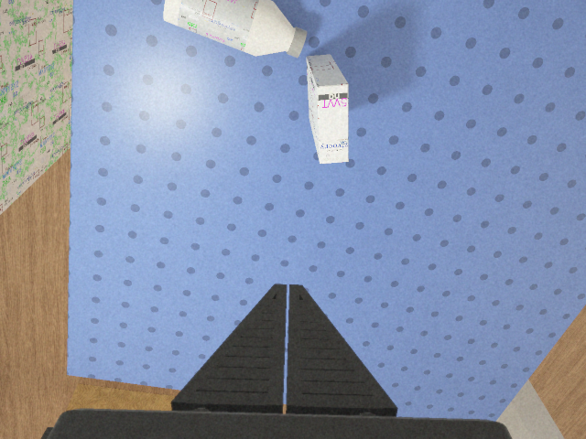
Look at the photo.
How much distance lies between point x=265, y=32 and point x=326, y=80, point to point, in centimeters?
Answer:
approx. 9.4 centimetres
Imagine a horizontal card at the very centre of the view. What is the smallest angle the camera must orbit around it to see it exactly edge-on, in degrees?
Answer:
approx. 59°
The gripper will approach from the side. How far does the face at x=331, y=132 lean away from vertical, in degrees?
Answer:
approx. 90°
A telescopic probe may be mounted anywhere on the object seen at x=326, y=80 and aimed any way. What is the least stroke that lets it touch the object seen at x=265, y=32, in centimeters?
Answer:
approx. 1.3 centimetres
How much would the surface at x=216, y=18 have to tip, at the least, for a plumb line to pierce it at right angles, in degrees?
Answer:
approx. 8°
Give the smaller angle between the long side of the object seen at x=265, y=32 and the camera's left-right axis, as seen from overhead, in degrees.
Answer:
approx. 21°
